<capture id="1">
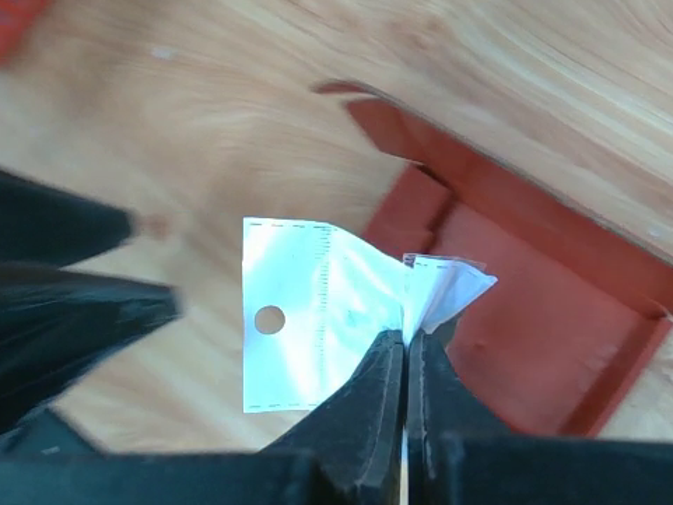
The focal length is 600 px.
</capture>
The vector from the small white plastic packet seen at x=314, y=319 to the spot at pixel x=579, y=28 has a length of twenty-one centimetres.
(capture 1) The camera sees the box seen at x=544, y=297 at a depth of twenty-seven centimetres.
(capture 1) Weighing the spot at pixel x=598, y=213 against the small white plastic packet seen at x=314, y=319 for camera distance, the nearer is the small white plastic packet seen at x=314, y=319.
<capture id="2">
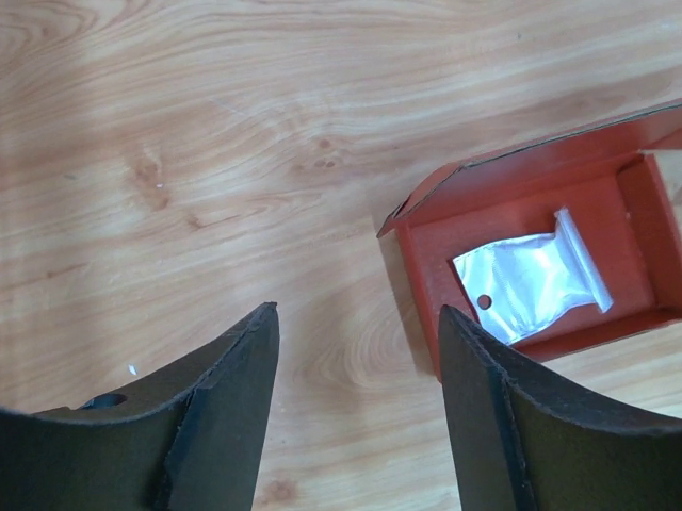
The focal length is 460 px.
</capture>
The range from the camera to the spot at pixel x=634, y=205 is twenty-three centimetres.
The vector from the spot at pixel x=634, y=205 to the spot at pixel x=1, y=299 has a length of thirty-three centimetres.
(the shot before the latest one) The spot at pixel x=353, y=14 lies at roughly thirty-one centimetres from the camera.
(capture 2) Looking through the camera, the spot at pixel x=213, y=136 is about twenty-four centimetres away.
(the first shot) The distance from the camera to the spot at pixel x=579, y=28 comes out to twenty-seven centimetres.
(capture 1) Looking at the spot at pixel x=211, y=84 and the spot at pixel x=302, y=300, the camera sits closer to the spot at pixel x=302, y=300.
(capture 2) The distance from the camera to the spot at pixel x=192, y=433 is seven centimetres.
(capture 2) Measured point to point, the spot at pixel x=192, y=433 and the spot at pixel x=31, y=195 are twenty-two centimetres apart.
